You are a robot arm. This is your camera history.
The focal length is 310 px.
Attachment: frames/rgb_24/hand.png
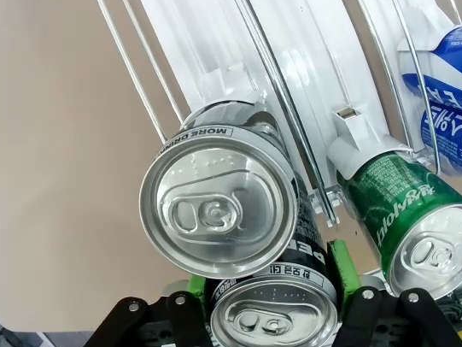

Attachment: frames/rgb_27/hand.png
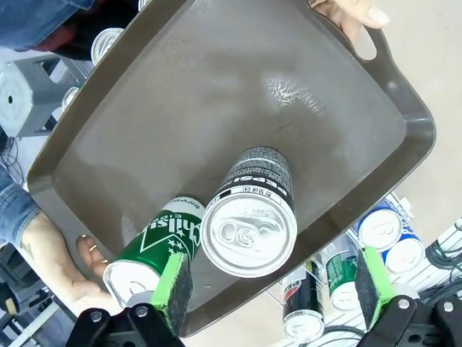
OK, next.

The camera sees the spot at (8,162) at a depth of 169 cm.
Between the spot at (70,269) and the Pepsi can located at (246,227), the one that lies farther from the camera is the spot at (70,269).
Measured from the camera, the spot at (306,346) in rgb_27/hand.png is 70 cm away.
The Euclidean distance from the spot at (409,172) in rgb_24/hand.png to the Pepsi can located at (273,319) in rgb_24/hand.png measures 10 cm.
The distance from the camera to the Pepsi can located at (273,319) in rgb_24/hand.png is 11 cm.
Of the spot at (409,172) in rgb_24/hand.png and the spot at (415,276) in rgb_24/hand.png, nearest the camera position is the spot at (415,276) in rgb_24/hand.png.
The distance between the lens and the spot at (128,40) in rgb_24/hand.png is 22 cm.
